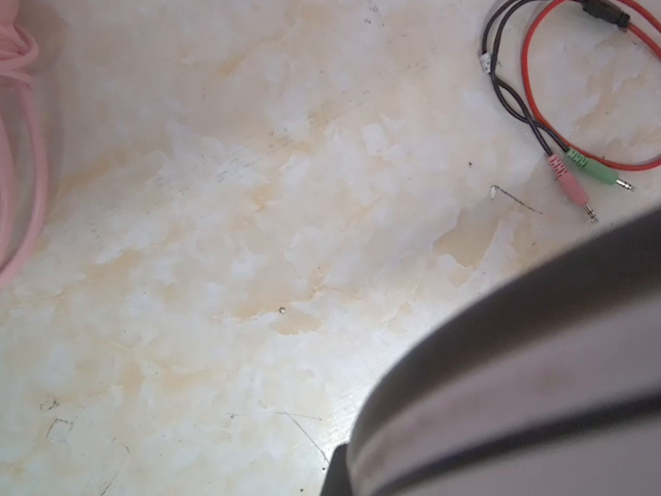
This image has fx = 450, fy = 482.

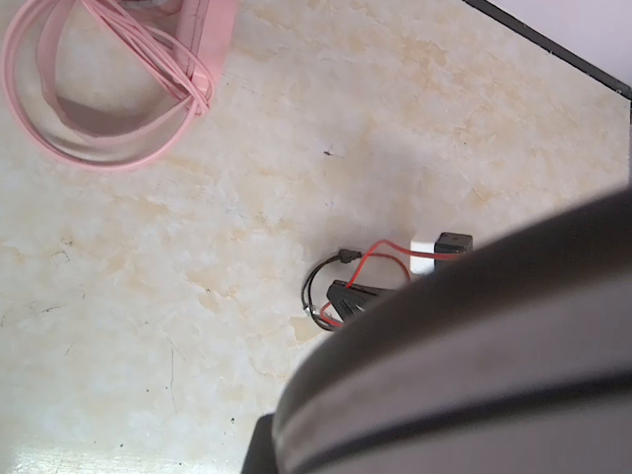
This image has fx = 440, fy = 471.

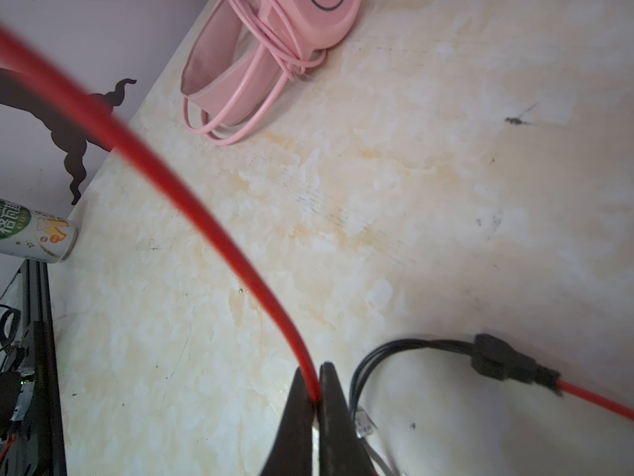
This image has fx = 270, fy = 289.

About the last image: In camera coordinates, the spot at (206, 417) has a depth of 192 mm.
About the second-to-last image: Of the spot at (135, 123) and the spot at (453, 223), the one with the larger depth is the spot at (453, 223).
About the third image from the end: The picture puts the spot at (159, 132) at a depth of 265 mm.
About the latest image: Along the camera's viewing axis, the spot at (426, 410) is 130 mm out.
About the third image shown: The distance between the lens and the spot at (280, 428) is 69 mm.
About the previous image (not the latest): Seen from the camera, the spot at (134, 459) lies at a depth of 426 mm.
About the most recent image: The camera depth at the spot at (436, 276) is 144 mm.
